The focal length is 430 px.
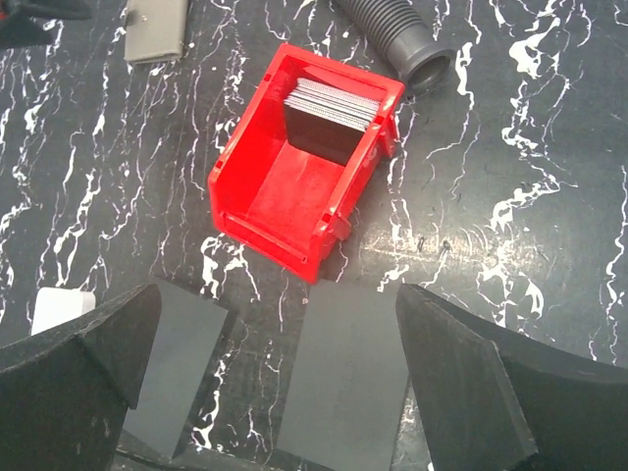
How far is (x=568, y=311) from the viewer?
359 millimetres

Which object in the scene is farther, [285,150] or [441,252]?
[285,150]

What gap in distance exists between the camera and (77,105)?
540 mm

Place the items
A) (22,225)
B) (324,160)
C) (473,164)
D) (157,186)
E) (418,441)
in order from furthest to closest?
(22,225) → (157,186) → (324,160) → (473,164) → (418,441)

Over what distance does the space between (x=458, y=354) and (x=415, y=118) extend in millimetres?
353

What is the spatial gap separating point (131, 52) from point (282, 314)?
0.370 meters

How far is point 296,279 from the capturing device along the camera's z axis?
0.424m

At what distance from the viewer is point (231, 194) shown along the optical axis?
15.99 inches

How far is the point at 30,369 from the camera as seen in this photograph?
71 millimetres

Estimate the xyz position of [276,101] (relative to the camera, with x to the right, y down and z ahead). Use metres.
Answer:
(-0.036, -0.125, 0.395)

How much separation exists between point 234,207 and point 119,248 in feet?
0.559

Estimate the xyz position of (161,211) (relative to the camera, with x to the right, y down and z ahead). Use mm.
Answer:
(-176, -28, 479)

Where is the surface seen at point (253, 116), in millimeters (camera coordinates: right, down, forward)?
(-54, -106, 377)

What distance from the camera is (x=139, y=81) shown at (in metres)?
0.517

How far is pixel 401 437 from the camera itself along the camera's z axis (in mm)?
375

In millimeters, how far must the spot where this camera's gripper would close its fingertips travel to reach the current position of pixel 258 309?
289

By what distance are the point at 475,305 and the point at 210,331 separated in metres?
0.246

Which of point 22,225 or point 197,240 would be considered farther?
point 22,225

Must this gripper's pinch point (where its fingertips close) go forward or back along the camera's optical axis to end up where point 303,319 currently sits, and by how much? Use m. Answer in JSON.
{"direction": "forward", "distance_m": 0.241}

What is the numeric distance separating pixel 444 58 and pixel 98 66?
433 mm

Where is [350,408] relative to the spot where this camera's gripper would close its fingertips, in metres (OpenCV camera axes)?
(0.044, 0.129, 0.219)

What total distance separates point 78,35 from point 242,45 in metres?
0.258

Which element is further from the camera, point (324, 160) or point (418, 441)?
point (324, 160)

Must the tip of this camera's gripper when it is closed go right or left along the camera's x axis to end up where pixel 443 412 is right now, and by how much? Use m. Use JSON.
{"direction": "right", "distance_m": 0.046}

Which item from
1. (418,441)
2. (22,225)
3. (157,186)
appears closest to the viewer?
(418,441)

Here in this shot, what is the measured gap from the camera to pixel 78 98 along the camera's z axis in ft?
1.774

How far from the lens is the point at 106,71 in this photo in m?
0.534
